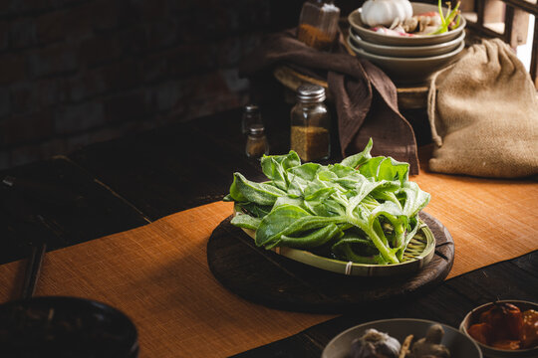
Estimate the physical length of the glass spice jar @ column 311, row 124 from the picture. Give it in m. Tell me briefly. Probably 0.11 meters.
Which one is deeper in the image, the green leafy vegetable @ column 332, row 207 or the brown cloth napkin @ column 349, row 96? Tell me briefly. Looks like the brown cloth napkin.
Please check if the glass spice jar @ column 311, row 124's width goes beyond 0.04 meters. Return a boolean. True
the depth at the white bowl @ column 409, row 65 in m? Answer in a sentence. The depth is 1.61 meters.
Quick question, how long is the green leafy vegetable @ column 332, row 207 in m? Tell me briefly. Best guess, 0.23 meters.
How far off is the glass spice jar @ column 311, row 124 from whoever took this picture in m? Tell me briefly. Estimated at 1.57 meters.
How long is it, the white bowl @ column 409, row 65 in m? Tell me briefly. Roughly 0.15 meters at its longest.
